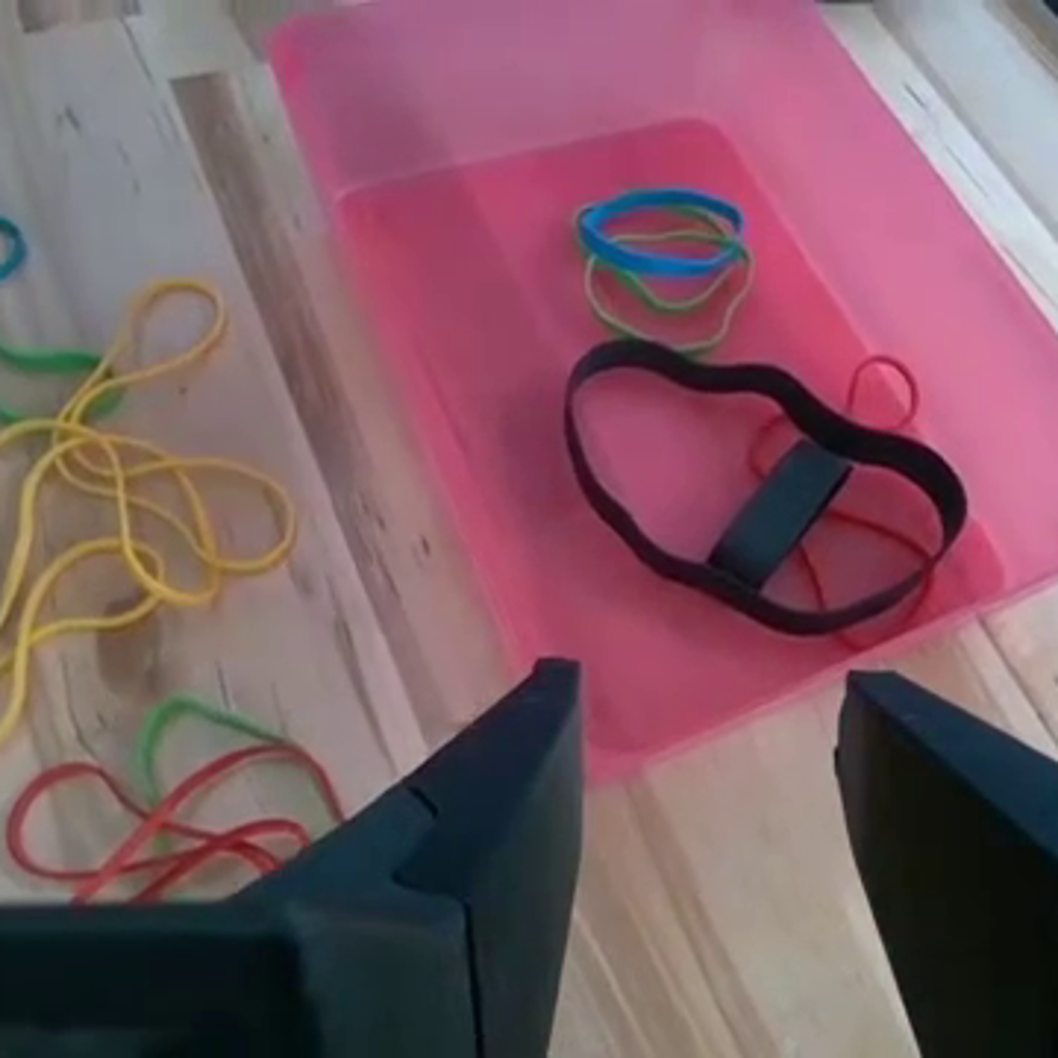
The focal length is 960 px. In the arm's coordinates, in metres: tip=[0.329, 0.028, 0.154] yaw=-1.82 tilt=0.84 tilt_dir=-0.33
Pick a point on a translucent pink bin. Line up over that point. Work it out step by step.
Translucent pink bin: pixel (486, 113)
Spot straight below the gripper: (616, 886)
Gap right in the picture ≈ -0.054 m
Gap up in the picture ≈ 0.267 m
Picture right, in the arm's axes = (cos(yaw), sin(yaw)) = (cos(-1.82), sin(-1.82)) = (-0.247, -0.969)
Picture up, in the arm's axes = (-sin(yaw), cos(yaw)) = (0.969, -0.247)
Move = gap right × picture right + gap up × picture up = -0.054 × (-0.247, -0.969) + 0.267 × (0.969, -0.247) = (0.272, -0.014) m
Target = tip + move = (0.329, 0.028) + (0.272, -0.014) = (0.601, 0.014) m
Distance to move = √(0.272² + (-0.014)²) = 0.272 m
Lined up to begin with (within 0.02 m)? 0.272 ≥ 0.02, so no
